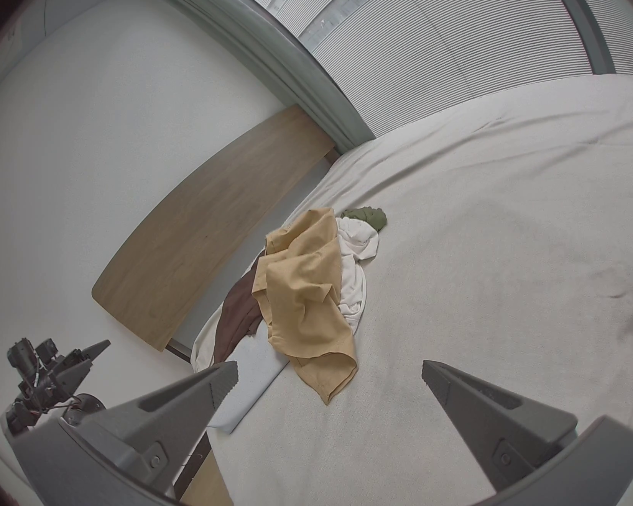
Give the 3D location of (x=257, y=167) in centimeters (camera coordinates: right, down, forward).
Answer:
(-30.5, -43.6, 96.2)

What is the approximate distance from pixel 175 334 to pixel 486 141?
4.148 feet

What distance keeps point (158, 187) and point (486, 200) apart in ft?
3.74

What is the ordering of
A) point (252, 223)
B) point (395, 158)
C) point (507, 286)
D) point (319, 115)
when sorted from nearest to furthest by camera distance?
1. point (507, 286)
2. point (395, 158)
3. point (252, 223)
4. point (319, 115)

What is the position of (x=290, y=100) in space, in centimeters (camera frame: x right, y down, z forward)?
(-18.3, -99.0, 111.8)

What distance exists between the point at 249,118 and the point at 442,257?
1.26m

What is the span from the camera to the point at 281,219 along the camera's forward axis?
108.0 centimetres

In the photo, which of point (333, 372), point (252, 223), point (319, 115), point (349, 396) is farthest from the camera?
point (319, 115)

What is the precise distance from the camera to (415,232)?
0.33m

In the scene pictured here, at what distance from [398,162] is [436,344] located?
0.57 meters

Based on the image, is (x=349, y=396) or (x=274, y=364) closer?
(x=349, y=396)

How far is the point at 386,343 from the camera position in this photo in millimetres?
227

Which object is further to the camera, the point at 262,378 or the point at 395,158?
the point at 395,158

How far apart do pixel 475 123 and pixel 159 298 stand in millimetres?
1274

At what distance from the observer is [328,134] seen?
1.20 metres

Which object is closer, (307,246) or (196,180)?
(307,246)

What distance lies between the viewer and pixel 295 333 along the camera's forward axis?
299 mm

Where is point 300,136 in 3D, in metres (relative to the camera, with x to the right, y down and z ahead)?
(-0.104, -0.707, 1.115)

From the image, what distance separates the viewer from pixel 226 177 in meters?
0.88

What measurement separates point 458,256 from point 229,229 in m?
0.87

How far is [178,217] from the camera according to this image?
2.461 feet

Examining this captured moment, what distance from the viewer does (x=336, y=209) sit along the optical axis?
619mm

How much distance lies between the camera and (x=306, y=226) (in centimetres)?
44.8
